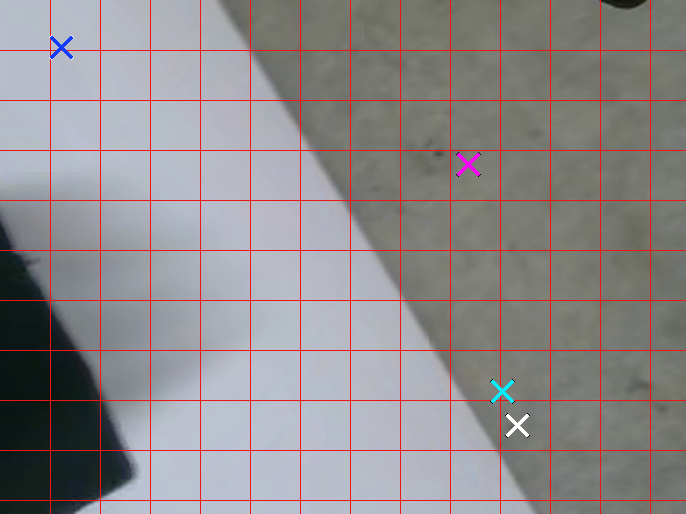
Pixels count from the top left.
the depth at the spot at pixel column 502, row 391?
57.0 centimeters

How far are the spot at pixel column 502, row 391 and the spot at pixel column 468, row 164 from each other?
15.9 centimeters

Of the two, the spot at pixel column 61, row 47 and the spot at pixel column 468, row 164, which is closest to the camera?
the spot at pixel column 61, row 47

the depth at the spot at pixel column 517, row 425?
57.1 centimeters

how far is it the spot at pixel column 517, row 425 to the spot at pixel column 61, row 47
39.2 centimeters

